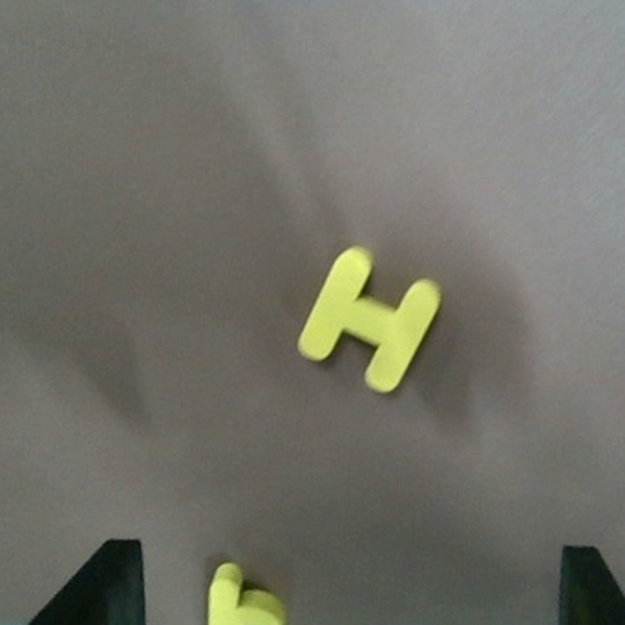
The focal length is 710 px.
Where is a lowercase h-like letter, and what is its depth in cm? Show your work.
Pixel: (247, 620)
Edge pixels: (207, 617), (286, 617)
Apparent size = 286 - 207 = 79 px
Actual size ≈ 2.5 cm
Depth = focal length × actual size / apparent size = 710 × 2.5 / 79 = 22.5 cm
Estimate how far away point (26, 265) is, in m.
0.197
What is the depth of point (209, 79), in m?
0.178
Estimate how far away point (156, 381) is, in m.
0.205
